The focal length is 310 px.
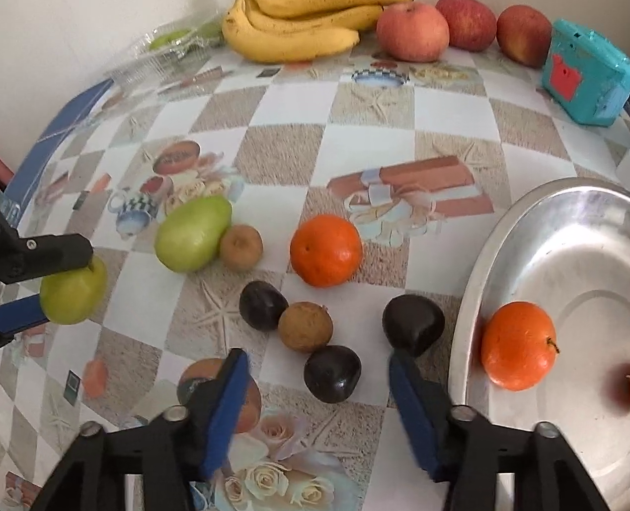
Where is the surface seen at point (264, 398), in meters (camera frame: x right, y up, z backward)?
(-0.026, -0.073, -0.142)

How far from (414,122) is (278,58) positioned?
0.562 feet

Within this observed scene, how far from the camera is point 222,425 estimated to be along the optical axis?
0.246 feet

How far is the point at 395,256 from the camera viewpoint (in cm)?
16.4

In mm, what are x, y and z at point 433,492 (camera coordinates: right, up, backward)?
(57, -112, -104)

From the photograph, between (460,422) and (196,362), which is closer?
(460,422)

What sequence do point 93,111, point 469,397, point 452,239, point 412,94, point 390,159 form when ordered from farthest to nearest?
point 93,111 → point 412,94 → point 390,159 → point 452,239 → point 469,397

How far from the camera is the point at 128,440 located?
6.0 centimetres

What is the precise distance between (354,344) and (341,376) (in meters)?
0.026

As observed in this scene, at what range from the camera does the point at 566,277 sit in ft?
0.443

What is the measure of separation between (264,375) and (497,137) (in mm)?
228

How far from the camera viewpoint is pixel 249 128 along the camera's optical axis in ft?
0.775

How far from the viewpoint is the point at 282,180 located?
0.204 meters

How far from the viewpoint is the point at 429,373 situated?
0.438 ft

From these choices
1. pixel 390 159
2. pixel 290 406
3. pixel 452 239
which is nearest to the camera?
pixel 290 406

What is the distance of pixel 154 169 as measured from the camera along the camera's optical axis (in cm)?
24.4

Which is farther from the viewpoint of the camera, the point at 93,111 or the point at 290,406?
the point at 93,111

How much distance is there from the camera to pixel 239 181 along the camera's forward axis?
21.2 cm

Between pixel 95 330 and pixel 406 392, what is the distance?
8.52 inches

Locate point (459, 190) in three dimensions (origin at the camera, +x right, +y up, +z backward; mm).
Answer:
(90, 42, -174)

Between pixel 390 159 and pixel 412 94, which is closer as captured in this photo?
pixel 390 159

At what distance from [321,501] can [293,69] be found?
1.148 feet

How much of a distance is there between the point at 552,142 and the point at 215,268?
10.77 inches
